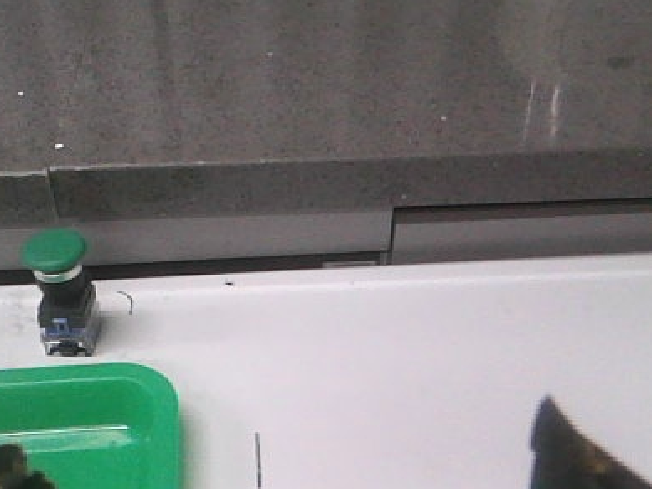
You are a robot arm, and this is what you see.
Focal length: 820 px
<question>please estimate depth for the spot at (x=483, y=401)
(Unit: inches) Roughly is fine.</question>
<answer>20 inches</answer>
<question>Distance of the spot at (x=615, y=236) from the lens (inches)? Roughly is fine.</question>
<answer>24 inches</answer>
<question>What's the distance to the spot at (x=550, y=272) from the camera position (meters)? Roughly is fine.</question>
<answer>0.60 meters</answer>
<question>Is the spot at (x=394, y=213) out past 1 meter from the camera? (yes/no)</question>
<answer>no</answer>
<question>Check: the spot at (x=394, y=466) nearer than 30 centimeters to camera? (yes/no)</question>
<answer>no</answer>
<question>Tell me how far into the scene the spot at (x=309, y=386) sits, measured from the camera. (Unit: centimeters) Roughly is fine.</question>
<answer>50 centimeters</answer>
